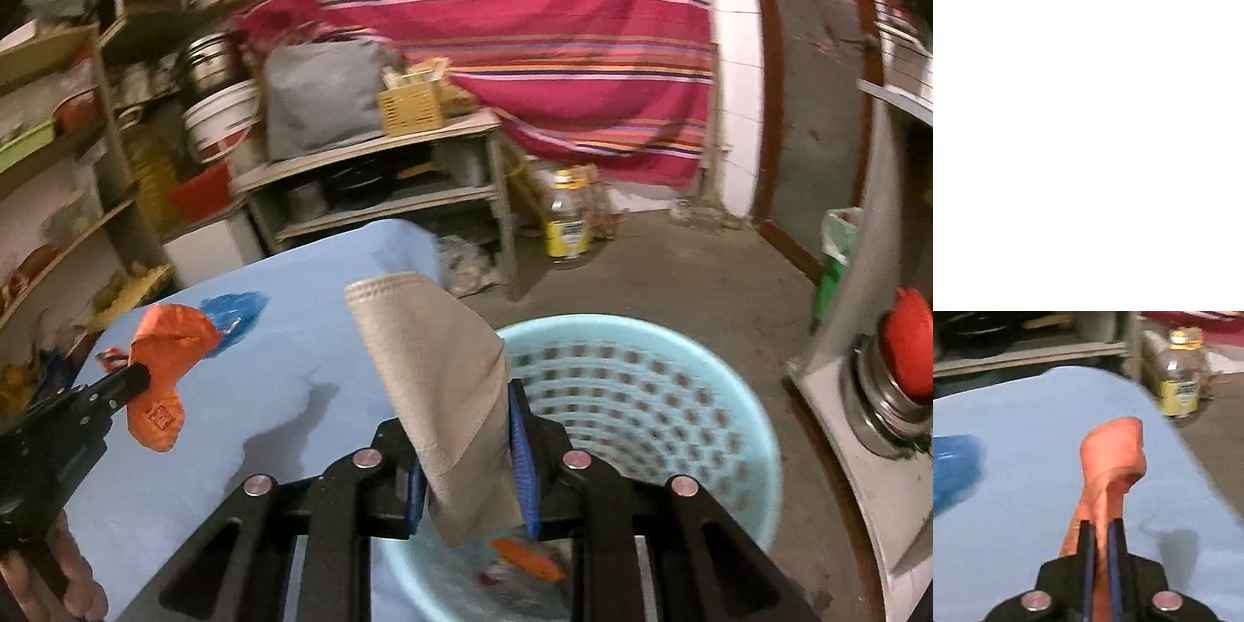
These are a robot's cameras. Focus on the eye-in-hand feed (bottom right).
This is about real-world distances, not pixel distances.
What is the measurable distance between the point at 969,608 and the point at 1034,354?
2.735ft

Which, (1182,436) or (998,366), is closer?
(998,366)

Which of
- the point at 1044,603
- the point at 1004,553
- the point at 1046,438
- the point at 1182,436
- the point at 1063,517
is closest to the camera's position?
the point at 1044,603

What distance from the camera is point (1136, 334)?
0.941 m

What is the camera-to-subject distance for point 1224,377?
159.2 centimetres

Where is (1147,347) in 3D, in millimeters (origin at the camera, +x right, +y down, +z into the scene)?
(214, -431, 1271)

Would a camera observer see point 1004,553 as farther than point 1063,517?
No

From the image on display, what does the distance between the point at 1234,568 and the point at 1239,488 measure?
0.870 m

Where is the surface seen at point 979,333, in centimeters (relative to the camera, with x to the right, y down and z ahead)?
(-29.6, -35.4, 91.5)

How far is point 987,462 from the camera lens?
1.180 ft

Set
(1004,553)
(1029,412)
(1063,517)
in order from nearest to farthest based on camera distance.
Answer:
(1004,553)
(1063,517)
(1029,412)

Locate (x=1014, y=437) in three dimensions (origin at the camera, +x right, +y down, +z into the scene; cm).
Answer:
(-8.0, -3.0, 39.2)

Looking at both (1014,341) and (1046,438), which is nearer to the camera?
(1046,438)

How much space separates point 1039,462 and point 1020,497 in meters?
0.049

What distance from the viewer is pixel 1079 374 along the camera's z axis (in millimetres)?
509

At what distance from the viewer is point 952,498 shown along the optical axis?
317 mm

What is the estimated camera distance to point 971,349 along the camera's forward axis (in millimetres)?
950

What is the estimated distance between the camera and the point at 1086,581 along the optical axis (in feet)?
0.292

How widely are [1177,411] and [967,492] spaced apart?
1.061 meters

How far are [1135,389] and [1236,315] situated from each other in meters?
1.147

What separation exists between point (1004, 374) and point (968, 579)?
2.850 ft

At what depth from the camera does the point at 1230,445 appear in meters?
1.209

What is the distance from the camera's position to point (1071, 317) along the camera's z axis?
39.41 inches
